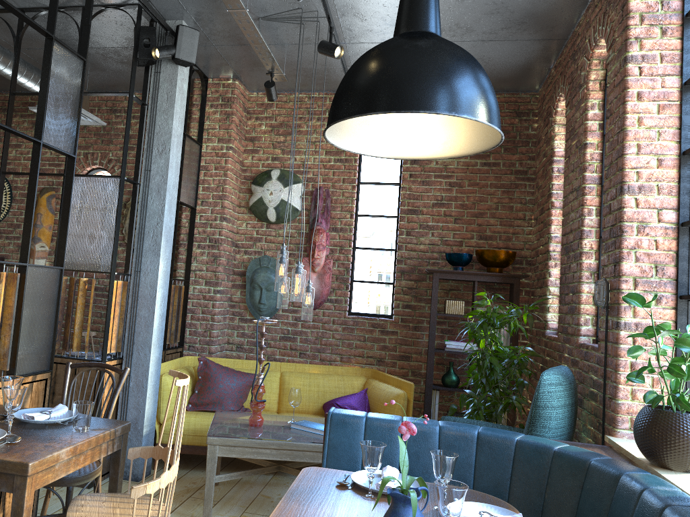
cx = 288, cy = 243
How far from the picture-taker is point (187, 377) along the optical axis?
2.51 metres

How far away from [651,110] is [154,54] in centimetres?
307

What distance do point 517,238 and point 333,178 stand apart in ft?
5.67

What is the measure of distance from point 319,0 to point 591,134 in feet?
6.33

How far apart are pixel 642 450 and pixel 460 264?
8.81 ft

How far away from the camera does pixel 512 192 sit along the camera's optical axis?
5.22m

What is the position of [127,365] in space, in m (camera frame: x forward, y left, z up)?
(4.20, 1.14, -0.86)

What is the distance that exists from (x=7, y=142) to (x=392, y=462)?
346 centimetres

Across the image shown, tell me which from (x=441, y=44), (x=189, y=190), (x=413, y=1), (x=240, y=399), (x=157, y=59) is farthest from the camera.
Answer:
(x=189, y=190)

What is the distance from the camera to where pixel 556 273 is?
14.6ft

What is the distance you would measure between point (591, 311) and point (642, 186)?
0.95 metres

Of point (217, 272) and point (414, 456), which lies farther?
point (217, 272)

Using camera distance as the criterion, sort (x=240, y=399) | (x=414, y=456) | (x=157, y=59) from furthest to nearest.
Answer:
(x=240, y=399), (x=157, y=59), (x=414, y=456)

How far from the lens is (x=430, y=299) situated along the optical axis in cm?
528

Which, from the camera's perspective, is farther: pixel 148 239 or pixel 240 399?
pixel 240 399

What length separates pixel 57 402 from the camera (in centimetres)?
401

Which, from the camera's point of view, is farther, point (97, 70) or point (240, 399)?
point (97, 70)

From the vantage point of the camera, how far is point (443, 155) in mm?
1991

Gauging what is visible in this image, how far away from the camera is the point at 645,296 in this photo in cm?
281

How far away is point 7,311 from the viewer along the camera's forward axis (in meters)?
3.07

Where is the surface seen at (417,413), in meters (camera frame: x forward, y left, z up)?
(5.20, -1.13, -1.50)

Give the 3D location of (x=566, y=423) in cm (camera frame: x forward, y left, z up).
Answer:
(296, -139, -90)

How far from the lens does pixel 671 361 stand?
2369 mm
